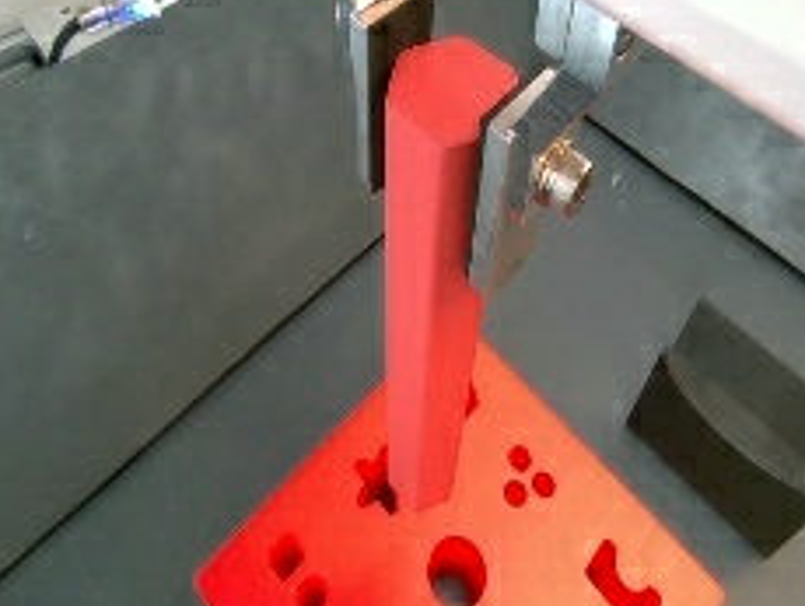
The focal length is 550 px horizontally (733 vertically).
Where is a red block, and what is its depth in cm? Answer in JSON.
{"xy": [439, 99], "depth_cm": 13.3}
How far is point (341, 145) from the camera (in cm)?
50.0
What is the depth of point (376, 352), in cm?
47.1
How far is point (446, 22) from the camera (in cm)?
56.4
